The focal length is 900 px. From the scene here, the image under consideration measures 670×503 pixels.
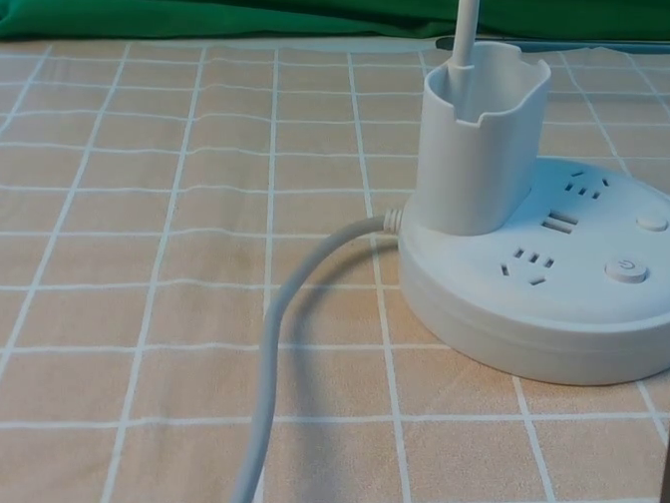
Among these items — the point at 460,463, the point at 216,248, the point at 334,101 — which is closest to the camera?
the point at 460,463

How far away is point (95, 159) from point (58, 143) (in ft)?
0.092

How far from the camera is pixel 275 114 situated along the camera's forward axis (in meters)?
0.532

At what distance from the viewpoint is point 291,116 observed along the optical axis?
530 millimetres

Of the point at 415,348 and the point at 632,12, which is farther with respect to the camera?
the point at 632,12

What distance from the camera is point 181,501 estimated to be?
299 mm

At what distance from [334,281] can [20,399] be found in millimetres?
135

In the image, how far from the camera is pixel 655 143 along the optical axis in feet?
1.682

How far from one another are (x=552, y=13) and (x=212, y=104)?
0.841 ft

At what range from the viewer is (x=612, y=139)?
0.516 metres

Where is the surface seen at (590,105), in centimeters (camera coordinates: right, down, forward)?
(16.0, -9.2, 55.3)

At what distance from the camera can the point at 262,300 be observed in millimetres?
385

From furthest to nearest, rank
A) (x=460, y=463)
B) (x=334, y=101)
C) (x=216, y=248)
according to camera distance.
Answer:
(x=334, y=101)
(x=216, y=248)
(x=460, y=463)

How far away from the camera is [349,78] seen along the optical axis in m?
0.578

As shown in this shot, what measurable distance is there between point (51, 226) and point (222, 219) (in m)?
0.078

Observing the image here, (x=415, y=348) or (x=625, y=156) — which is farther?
(x=625, y=156)

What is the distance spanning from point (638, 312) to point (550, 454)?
6.5cm

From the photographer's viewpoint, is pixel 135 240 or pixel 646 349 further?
pixel 135 240

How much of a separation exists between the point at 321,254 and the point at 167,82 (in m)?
0.215

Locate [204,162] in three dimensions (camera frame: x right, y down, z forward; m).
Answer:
(-0.069, -0.047, 0.483)

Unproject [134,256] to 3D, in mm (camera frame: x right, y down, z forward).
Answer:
(-89, 2, 411)

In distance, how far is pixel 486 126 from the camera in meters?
0.342

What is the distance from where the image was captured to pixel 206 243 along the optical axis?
421 mm
